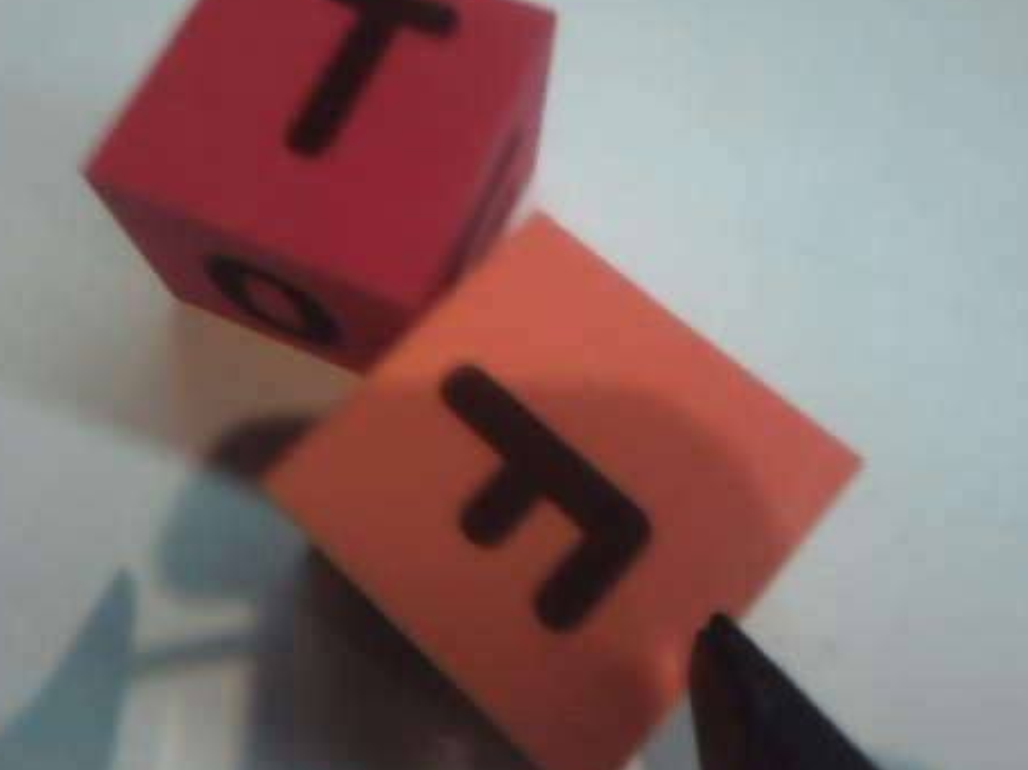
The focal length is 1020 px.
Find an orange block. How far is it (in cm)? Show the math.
Position in the image: (554, 482)
Endpoints: (423, 647), (688, 330)
Size in pixels = √((688 - 423)² + (647 - 330)²) = 413 px
Real size ≈ 5.0 cm
Depth = focal length × real size / size in pixels = 1020 × 5.0 / 413 = 12.3 cm
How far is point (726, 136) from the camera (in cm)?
19.7
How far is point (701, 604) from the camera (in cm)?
11.6
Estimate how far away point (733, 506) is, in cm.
12.0
